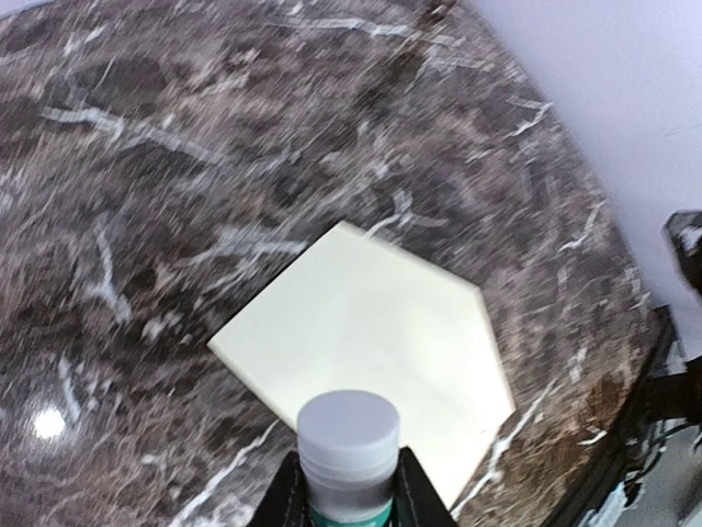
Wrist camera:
(1) the depth at pixel column 75, row 428? Report lengths in cm. Return JSON.
Solution: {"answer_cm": 17.6}
(2) Tell me the distance from the viewpoint to pixel column 124, row 507. Report lengths in cm. Return JSON.
Solution: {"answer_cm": 17.2}
(3) Looking at this photo, what's the depth of pixel column 280, row 242? Report lengths in cm. Return JSON.
Solution: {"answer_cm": 26.6}
(4) depth from camera for pixel column 486, row 392
Report lengths in cm. Return JSON.
Solution: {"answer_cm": 28.9}
(5) Where along the depth axis is pixel column 456, row 116, counting from the camera? Report lengths in cm. Return JSON.
Solution: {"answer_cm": 38.9}
(6) Depth ordering question: pixel column 627, row 242 in front of pixel column 645, row 455 relative to the camera? Return JSON.
Solution: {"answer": false}
(7) need distance pixel column 627, row 242 to pixel column 645, row 455
Report lengths in cm. Return JSON.
Solution: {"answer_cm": 35.8}
